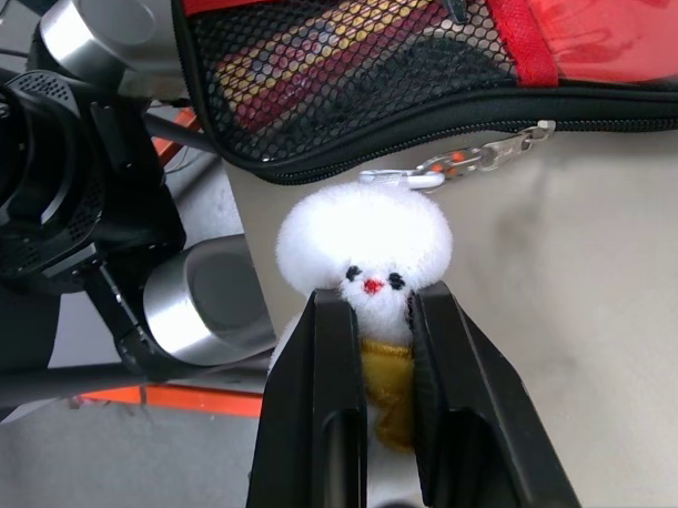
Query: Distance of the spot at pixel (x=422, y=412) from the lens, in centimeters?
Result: about 7.3 cm
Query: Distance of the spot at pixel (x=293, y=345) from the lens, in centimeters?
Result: about 7.6 cm
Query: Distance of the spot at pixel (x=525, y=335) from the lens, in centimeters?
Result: about 16.6 cm
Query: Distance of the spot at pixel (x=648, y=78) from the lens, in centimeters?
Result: about 14.5 cm
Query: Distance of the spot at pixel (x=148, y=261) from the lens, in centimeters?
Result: about 32.4 cm
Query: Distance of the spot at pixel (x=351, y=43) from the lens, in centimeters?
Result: about 16.1 cm
